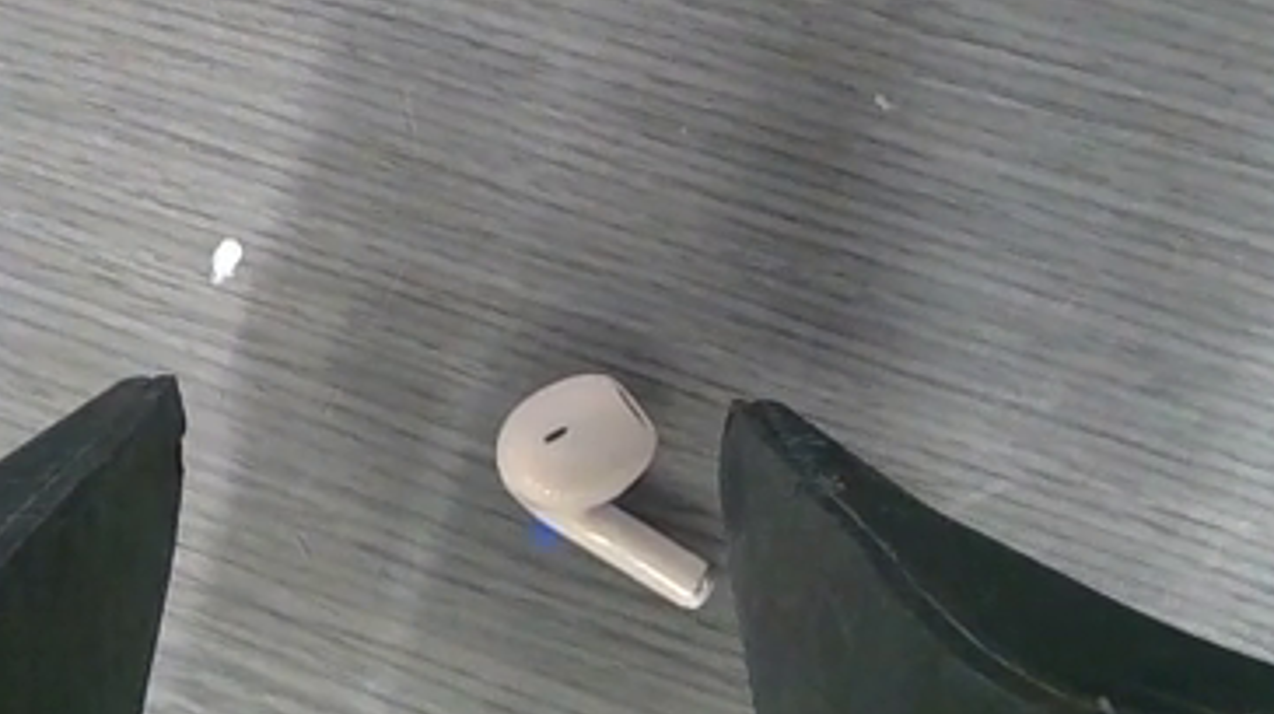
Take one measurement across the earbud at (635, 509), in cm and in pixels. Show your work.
Real span ≈ 3.2 cm
Endpoints: (525, 399), (713, 587)
Span in pixels = sqrt((713 - 525)^2 + (587 - 399)^2) = 266 px
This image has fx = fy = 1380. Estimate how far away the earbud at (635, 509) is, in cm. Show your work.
Distance = focal length * real span / span in pixels = 1380 * 3.2 / 266 = 16.6 cm
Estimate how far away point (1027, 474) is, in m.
0.157
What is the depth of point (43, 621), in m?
0.106
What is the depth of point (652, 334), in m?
0.164
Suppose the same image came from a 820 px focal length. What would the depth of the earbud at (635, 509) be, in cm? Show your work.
Distance = focal length * real span / span in pixels = 820 * 3.2 / 266 = 9.9 cm
